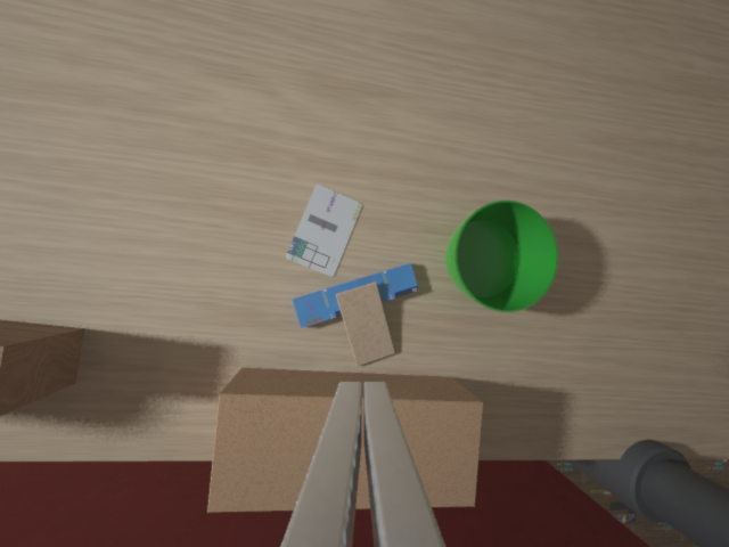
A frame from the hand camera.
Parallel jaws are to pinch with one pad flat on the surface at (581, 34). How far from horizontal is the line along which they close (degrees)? around 90 degrees
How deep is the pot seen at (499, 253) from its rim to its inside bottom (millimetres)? around 44mm
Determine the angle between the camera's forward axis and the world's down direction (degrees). around 8 degrees
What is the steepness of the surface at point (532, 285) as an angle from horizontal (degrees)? around 78 degrees
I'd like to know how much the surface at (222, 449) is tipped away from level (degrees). around 0 degrees
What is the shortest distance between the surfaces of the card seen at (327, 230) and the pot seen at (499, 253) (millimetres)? around 102mm
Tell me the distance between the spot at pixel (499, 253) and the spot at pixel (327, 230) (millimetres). around 199mm
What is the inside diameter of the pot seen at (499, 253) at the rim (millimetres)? around 108mm
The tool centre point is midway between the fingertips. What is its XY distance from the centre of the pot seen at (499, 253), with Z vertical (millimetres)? around 181mm
